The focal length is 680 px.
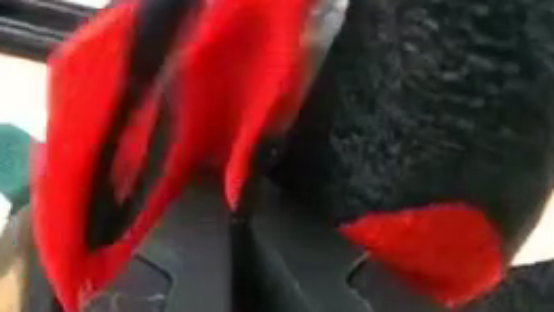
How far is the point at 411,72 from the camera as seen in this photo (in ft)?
0.299

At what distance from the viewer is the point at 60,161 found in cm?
10.0

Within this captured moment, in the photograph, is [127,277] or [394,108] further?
[394,108]

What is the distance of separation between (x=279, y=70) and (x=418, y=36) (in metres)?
0.018

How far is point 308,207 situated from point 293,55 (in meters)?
0.021

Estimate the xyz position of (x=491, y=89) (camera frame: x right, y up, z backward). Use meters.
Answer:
(0.026, 0.009, -0.090)

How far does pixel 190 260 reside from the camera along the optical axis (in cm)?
7.6

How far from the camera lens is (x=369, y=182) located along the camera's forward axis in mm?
94

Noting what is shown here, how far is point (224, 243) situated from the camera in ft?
0.265

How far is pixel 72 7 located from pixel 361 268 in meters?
0.521

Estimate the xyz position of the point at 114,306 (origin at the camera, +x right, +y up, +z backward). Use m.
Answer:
(-0.016, -0.014, -0.065)

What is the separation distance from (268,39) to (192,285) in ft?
0.124

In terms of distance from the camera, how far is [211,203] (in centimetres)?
9.3

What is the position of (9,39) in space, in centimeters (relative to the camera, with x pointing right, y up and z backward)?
(-20.3, 8.8, -49.1)

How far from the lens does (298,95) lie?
96mm

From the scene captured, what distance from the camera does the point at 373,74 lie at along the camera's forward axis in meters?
0.093

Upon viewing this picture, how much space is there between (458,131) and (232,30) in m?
0.032

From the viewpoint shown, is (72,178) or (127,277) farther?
(72,178)

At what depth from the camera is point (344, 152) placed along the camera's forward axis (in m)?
0.095
